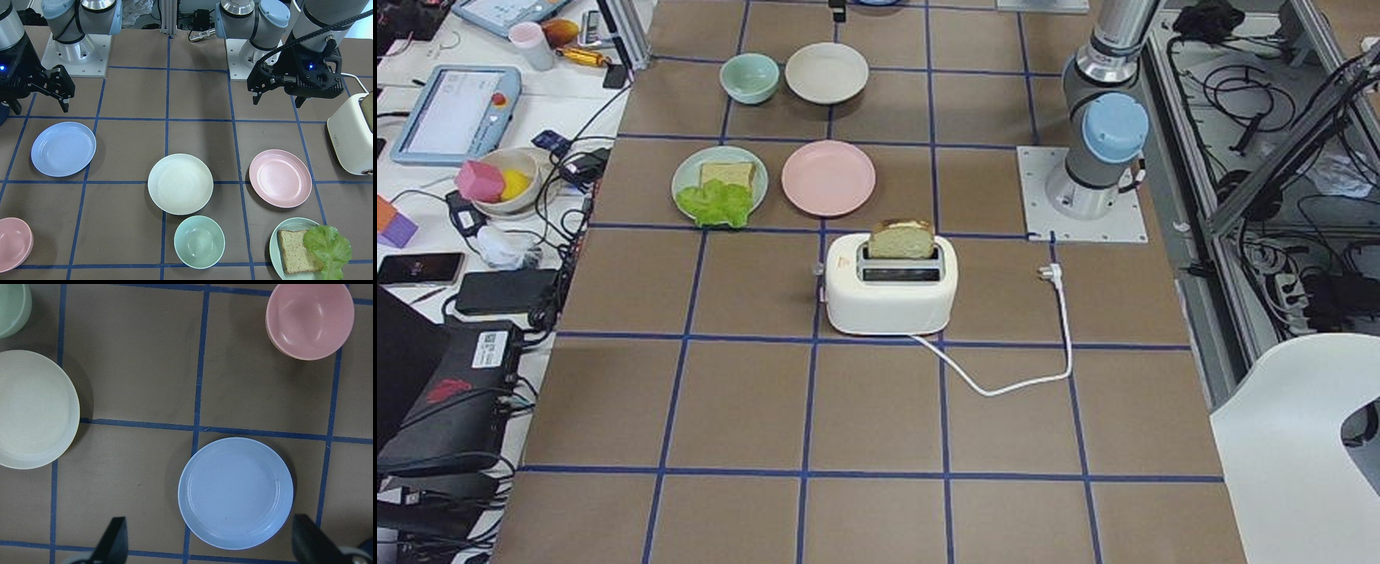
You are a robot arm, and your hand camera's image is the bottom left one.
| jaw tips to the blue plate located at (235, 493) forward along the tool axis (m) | 0.325 |
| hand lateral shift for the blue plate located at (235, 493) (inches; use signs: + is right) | +2.9 |
